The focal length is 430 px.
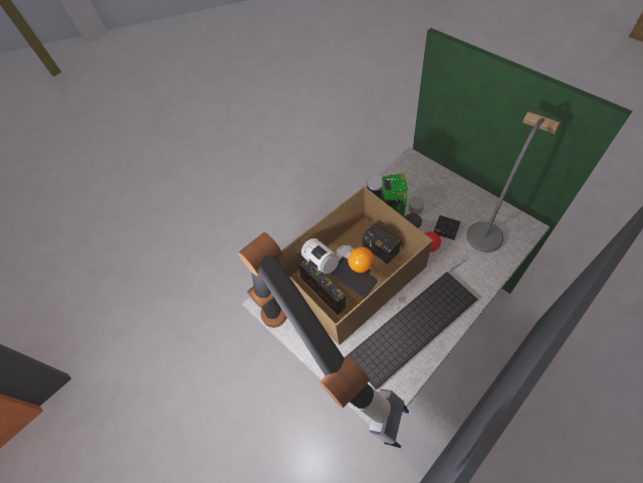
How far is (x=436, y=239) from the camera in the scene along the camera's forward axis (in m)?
1.43

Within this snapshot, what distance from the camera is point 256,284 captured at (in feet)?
3.50

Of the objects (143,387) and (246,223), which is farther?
(246,223)

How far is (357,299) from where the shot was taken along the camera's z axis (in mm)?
1407

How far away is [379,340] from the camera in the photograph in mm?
1315

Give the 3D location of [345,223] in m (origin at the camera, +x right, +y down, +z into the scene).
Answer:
(0.083, -0.062, 1.510)

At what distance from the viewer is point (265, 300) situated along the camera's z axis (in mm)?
1225

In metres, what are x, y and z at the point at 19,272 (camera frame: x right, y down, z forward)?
(-1.652, 0.168, 2.344)

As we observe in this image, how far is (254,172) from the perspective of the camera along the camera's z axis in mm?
2564

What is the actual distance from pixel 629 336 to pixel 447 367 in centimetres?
80.2

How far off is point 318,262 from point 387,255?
248mm

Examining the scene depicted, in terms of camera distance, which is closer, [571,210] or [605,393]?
[605,393]

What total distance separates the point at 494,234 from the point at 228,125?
6.367ft

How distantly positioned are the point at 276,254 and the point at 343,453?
1197mm

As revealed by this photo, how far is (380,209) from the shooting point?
4.733ft

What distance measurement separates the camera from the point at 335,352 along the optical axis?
793 millimetres

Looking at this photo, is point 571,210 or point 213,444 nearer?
point 213,444
